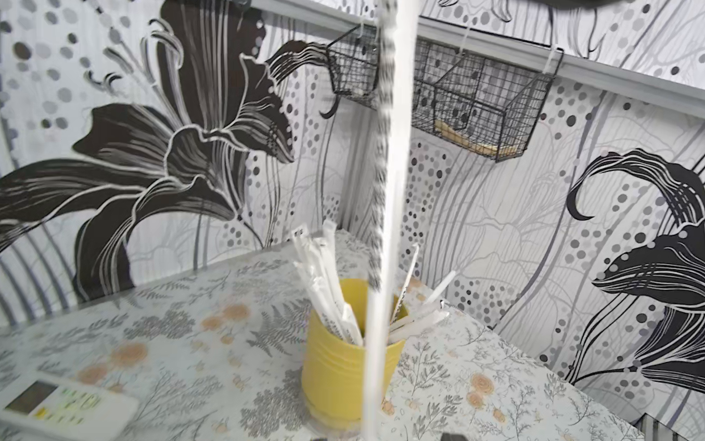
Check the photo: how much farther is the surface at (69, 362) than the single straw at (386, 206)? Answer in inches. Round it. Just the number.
13
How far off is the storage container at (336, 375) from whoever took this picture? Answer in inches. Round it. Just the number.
14
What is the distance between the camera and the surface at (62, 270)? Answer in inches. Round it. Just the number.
21
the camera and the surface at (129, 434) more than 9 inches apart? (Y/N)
Y
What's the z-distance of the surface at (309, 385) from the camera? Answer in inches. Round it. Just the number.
16
